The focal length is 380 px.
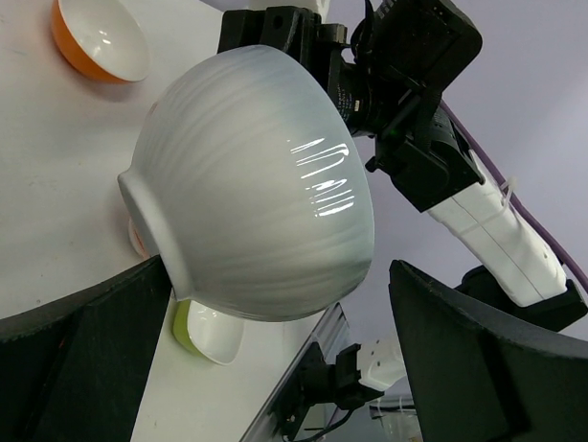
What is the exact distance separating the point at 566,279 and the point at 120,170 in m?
0.51

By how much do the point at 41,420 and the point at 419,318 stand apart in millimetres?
97

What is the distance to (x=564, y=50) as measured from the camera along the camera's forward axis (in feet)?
2.12

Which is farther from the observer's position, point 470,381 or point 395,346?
point 395,346

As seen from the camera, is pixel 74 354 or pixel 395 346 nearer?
pixel 74 354

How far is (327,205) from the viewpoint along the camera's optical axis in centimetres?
12.3

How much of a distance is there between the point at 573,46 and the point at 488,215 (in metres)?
0.52

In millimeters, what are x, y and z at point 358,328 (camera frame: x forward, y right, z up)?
(939, 162, -269)

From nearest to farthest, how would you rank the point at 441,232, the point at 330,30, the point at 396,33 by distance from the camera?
the point at 330,30
the point at 396,33
the point at 441,232

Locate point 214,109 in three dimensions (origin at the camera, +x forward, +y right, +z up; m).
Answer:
(0.123, -0.026, 0.036)

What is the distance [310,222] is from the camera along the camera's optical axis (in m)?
0.12

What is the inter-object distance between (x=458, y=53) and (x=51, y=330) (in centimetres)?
26.5

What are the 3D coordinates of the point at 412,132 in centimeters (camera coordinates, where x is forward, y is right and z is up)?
(28.1, 8.9, 6.6)

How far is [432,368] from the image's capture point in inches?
4.01

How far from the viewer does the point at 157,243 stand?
4.99 inches

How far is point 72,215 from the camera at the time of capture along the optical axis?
1.247ft

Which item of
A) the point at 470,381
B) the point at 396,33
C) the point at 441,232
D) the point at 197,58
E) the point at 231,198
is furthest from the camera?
the point at 441,232

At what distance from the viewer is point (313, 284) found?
5.13 inches

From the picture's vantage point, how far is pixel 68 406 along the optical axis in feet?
0.27

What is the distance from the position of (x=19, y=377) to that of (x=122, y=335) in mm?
39

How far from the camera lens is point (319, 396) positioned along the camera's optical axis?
638mm

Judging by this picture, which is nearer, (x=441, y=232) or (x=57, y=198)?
(x=57, y=198)

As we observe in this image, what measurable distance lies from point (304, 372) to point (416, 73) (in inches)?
21.84
